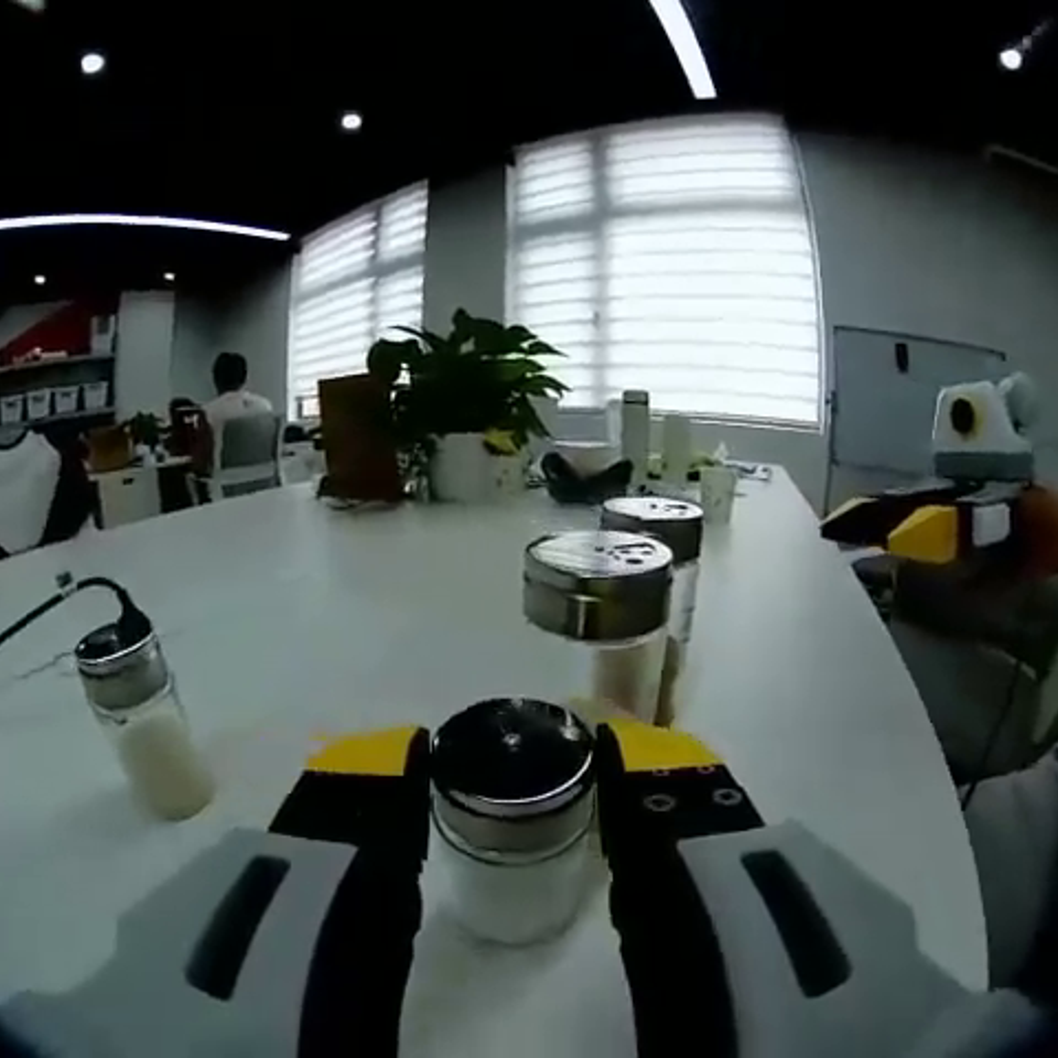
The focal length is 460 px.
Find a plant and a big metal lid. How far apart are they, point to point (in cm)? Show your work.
Plant: at (459, 400), depth: about 82.9 cm
Big metal lid: at (600, 611), depth: about 13.9 cm
Difference in the image plane: about 28.6 cm
Depth difference = 82.9 - 13.9 = 69.0 cm
Total distance = sqrt(difference in the image plane^2 + depth difference^2) = sqrt(28.6^2 + 69.0^2) = 74.7 cm
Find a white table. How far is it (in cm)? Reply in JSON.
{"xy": [305, 640], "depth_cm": 32.9}
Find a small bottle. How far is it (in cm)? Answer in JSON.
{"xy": [514, 823], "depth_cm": 8.5}
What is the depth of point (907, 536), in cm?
16.4
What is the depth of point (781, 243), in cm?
169.0
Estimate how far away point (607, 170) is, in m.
2.020
